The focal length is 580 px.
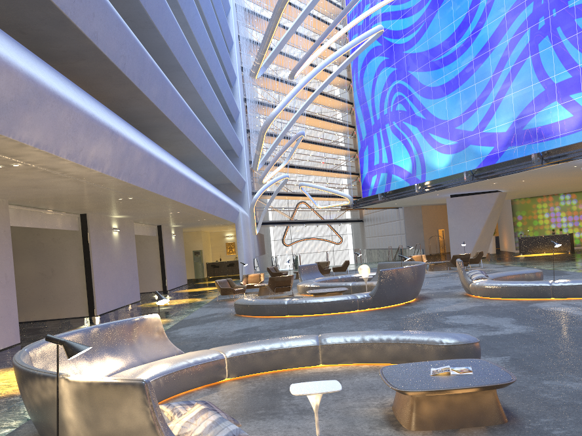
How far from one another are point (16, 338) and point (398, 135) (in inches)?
1184

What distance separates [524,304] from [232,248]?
115 ft

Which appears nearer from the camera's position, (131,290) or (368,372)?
(368,372)

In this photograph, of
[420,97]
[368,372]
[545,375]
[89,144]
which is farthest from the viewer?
[420,97]

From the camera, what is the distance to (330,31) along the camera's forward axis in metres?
25.0

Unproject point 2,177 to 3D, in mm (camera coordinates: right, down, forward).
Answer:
(-5189, -735, 10473)

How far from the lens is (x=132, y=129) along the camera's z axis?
13722 mm

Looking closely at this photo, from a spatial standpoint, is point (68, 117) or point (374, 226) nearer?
point (68, 117)

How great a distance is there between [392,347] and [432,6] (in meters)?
30.5

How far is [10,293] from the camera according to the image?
13492 millimetres

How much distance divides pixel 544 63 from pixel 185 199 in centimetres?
1720

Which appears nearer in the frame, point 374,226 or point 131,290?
point 131,290

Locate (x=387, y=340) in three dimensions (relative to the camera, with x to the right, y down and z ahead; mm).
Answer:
(1311, 1678, 7865)

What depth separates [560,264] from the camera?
25.0m

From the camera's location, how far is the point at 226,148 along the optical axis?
42.1m

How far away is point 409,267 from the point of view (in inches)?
583

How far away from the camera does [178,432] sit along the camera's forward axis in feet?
12.4

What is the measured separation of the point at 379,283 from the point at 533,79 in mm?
16991

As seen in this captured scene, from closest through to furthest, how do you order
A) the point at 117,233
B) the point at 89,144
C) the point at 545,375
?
the point at 545,375 < the point at 89,144 < the point at 117,233

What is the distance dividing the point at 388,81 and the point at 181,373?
35.5m

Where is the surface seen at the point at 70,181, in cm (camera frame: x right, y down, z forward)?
(-444, -74, 1170)

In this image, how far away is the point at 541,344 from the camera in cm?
851

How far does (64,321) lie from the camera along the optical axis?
1841cm
